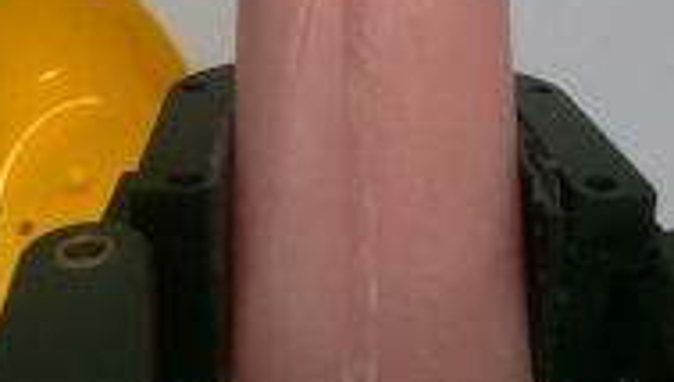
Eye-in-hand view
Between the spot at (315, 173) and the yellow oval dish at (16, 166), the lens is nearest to the spot at (315, 173).
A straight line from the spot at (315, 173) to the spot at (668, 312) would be 3.6 cm long.
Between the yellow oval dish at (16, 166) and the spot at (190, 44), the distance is 6.7 cm.
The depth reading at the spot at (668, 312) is 7.4 cm.
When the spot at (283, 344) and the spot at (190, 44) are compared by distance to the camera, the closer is the spot at (283, 344).
